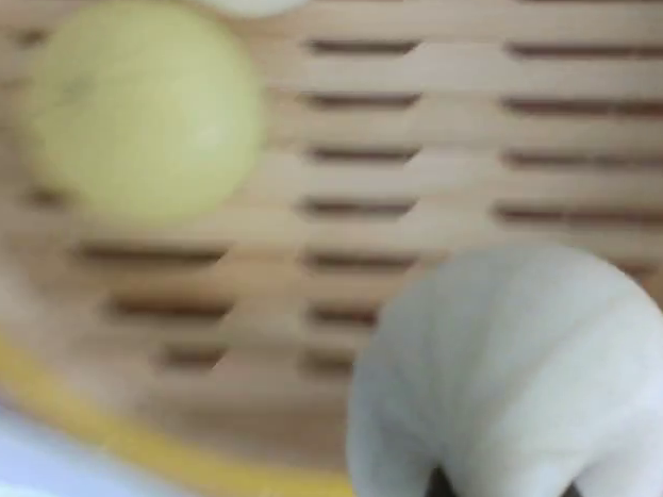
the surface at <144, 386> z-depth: 25 cm.
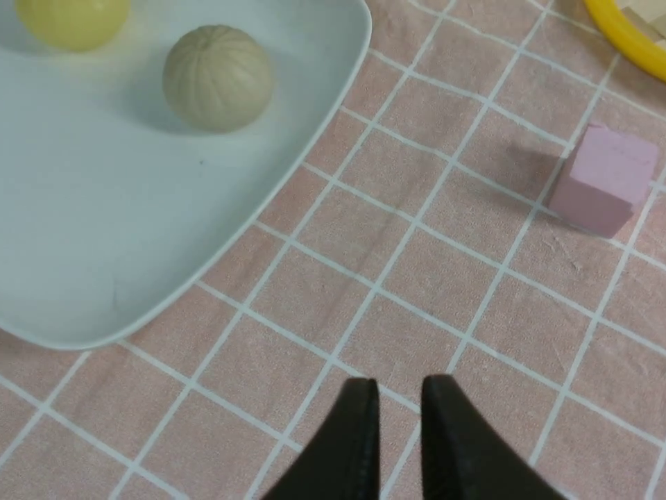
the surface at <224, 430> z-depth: 28 cm.
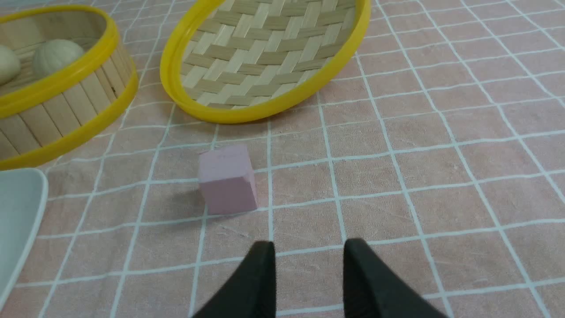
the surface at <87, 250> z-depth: 28 cm.
